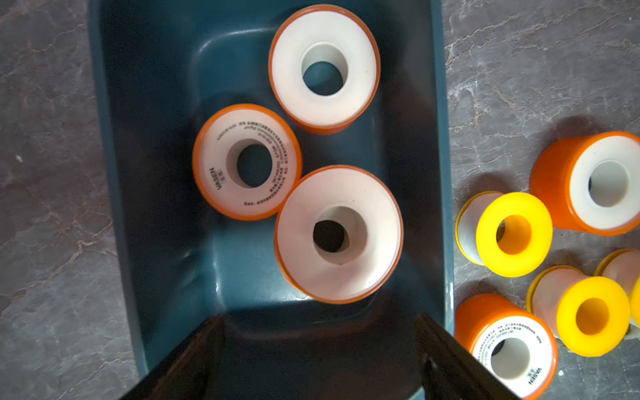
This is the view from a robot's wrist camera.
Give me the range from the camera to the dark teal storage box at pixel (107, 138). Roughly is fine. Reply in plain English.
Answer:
Seen from the camera, the dark teal storage box at pixel (107, 138) lies at a depth of 11 cm.
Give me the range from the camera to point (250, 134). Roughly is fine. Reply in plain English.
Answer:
Seen from the camera, point (250, 134) lies at a depth of 14 cm.
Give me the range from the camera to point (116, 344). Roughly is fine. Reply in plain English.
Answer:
Seen from the camera, point (116, 344) lies at a depth of 18 cm.
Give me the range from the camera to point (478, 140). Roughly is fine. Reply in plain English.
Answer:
Seen from the camera, point (478, 140) lies at a depth of 18 cm.
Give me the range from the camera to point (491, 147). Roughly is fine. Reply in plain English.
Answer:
Seen from the camera, point (491, 147) lies at a depth of 18 cm.
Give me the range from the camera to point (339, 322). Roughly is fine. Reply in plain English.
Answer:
Seen from the camera, point (339, 322) lies at a depth of 18 cm.
